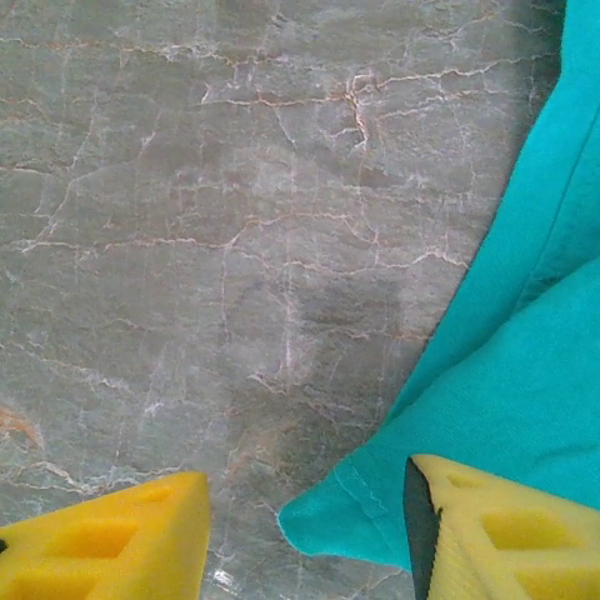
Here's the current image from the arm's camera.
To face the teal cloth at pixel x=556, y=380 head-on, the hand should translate 6.3 cm to the right and 0.1 cm up.
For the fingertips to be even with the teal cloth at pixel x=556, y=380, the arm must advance 3.3 cm.
